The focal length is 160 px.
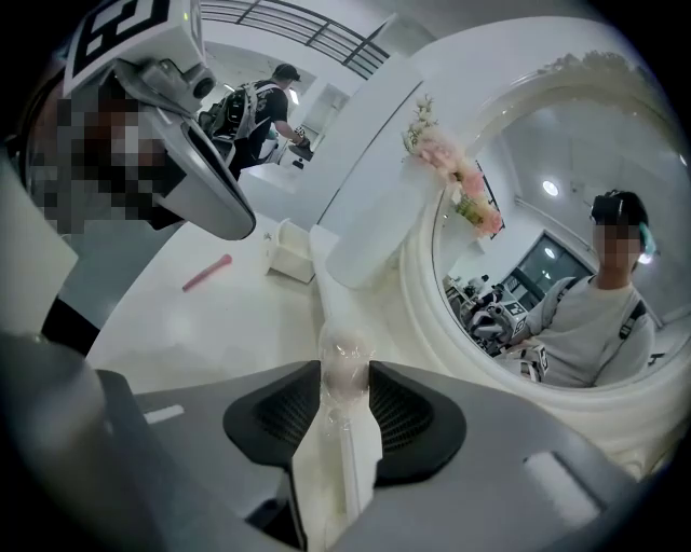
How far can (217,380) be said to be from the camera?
0.146m

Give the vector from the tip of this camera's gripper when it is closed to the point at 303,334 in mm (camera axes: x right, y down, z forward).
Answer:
(-66, 47, 168)

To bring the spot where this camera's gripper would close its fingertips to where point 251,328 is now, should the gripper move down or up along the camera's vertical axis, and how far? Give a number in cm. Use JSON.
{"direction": "down", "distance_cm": 2.4}

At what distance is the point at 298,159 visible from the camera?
202.7 centimetres

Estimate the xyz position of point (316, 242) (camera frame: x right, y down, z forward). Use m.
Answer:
(-0.064, -0.082, 0.362)

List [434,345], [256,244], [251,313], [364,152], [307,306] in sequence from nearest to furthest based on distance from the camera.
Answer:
[434,345] < [251,313] < [307,306] < [256,244] < [364,152]

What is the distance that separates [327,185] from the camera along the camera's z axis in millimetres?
977

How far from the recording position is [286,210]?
104.8 cm

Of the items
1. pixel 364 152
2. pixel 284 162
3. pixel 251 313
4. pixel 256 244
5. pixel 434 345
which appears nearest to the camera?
pixel 434 345

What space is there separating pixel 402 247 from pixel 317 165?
3.076 feet

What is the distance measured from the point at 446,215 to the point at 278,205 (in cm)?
105.7

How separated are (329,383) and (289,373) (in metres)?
0.034

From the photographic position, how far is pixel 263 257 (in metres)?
0.339

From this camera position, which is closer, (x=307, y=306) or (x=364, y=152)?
(x=307, y=306)

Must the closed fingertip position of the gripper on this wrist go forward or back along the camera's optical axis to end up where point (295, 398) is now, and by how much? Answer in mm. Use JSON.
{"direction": "back", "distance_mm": 34}

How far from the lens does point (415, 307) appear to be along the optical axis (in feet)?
0.718

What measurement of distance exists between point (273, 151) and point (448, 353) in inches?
124.33

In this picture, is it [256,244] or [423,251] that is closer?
[423,251]

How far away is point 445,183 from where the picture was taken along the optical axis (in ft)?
0.661

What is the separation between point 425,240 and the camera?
26.3cm

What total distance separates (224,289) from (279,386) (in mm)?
250

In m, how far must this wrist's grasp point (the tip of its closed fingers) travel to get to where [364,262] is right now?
0.182

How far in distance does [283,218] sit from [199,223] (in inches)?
44.32

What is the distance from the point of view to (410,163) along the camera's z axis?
205mm

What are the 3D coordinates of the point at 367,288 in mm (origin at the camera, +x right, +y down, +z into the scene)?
(44, 20, 317)

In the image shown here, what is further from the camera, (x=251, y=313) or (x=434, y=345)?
(x=251, y=313)

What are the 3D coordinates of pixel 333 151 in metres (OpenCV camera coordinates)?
(-0.074, -0.777, 0.848)
